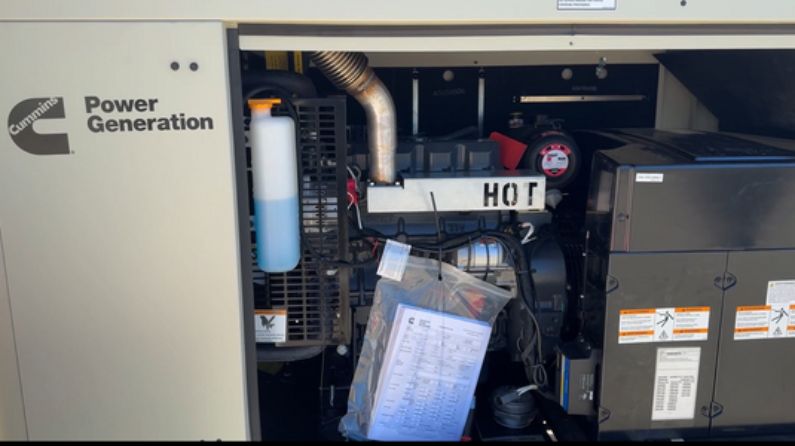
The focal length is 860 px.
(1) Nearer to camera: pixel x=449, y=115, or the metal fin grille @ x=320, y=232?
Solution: metal fin grille @ x=320, y=232
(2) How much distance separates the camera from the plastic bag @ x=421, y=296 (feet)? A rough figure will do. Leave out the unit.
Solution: 6
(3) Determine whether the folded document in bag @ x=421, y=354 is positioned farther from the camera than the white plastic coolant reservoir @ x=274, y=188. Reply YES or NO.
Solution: YES
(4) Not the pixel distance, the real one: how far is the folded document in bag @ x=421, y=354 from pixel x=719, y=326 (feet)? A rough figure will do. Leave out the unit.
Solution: 2
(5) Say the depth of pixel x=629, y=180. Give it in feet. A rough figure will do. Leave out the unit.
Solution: 5
